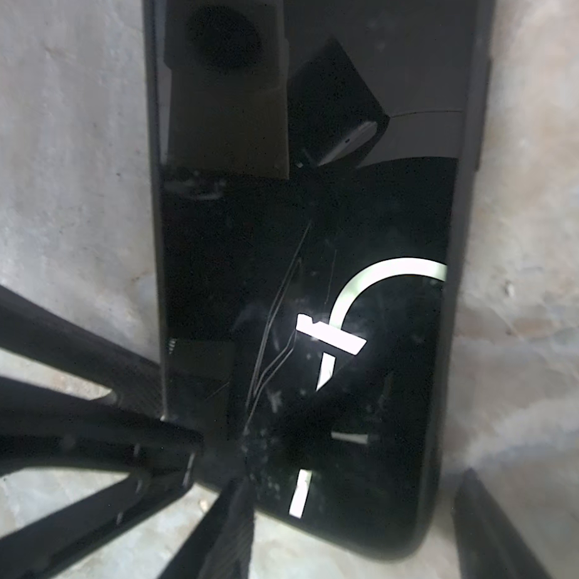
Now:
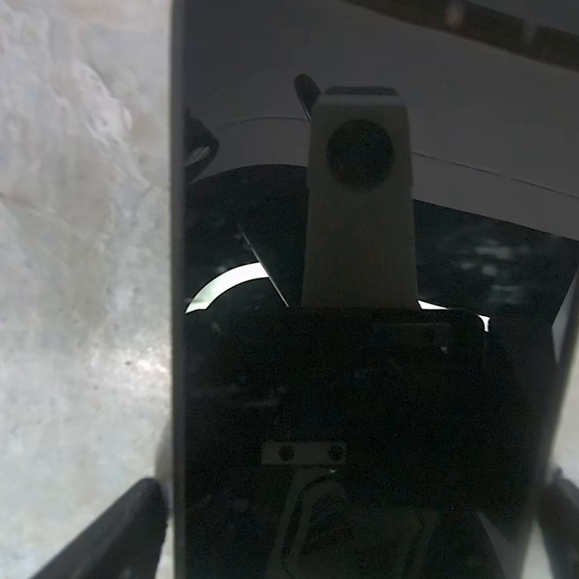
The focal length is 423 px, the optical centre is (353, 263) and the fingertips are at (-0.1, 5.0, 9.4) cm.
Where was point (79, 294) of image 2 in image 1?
[90, 120]
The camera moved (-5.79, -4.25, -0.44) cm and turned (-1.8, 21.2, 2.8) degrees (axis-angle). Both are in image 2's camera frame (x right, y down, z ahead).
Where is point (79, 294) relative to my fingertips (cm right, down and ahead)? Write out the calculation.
Same point in image 1: (90, 120)
Lens distortion: small
With the camera's turn undone = (90, 120) rotated by (1.8, -21.2, -2.8) degrees = (-229, 64)
Disparity in x = -229 - 79 = -308 px
Pixels from centre = -229 - 353 = -582 px
Depth = (focal length × move right - pixels from centre × move ahead) / disparity = (423 × (-5.79) - (-582) × (-0.44)) / (-308) = (-2449.17 - 256.08) / (-308) = -2705.25 / (-308) = 8.8 cm
Right of the camera = (x - centre x) × depth / focal length = (79 - 353) × 8.8 / 423 = -5.7 cm
Down from the camera = (y - centre y) × depth / focal length = (294 - 263) × 8.8 / 423 = 0.6 cm
Offset = (right, down, depth) - fingertips = (-5.7, 0.6, 8.8) - (-0.1, 5.0, 9.4) = (-5.6, -4.4, -0.6) cm
Between the fingers? no
